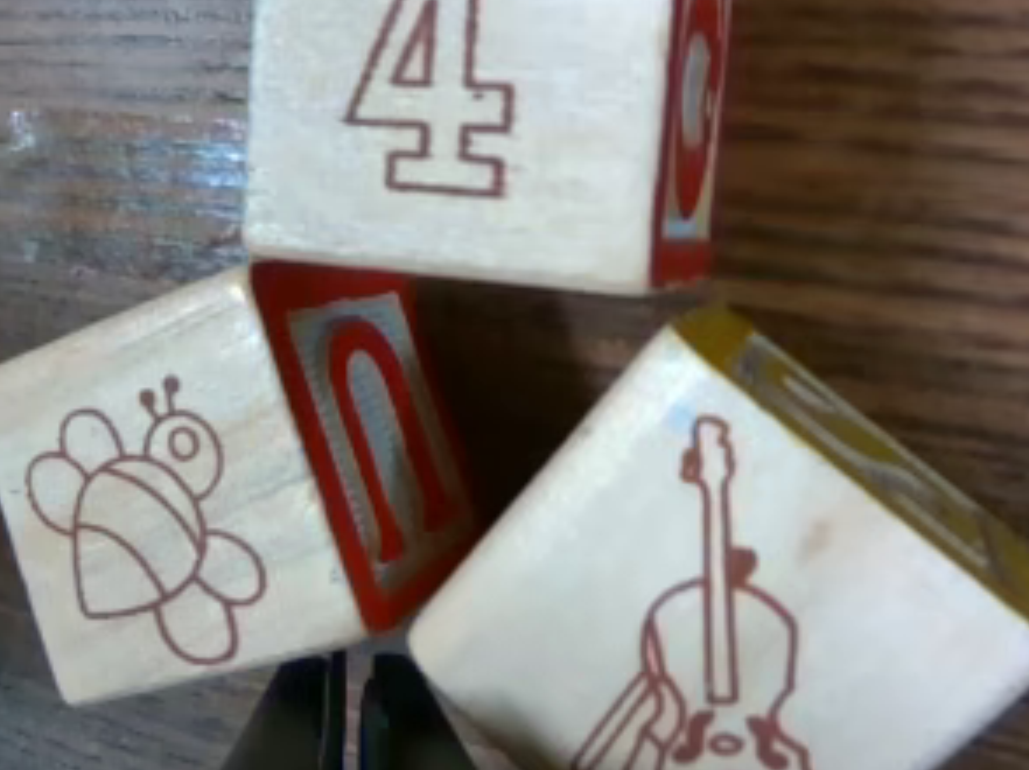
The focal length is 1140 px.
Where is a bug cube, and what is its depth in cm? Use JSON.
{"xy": [215, 439], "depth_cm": 8.7}
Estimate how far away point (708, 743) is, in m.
0.07
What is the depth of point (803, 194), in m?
0.10
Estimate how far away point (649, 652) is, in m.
0.07
